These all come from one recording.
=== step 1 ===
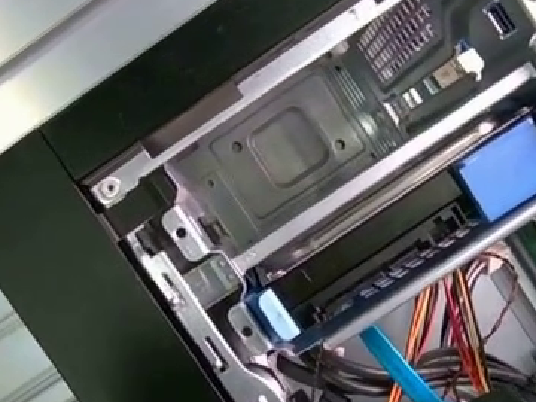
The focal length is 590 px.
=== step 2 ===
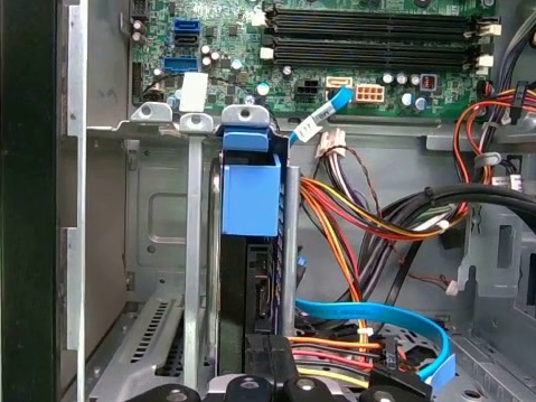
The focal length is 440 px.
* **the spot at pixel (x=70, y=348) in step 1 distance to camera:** 6 inches
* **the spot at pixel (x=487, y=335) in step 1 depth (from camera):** 13 inches
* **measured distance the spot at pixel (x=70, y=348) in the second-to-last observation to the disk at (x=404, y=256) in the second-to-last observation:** 4 inches
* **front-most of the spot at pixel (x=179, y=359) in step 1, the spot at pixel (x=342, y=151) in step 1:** the spot at pixel (x=179, y=359) in step 1
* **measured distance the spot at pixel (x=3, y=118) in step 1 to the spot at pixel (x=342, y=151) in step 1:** 8 inches
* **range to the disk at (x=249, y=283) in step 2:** 7 inches
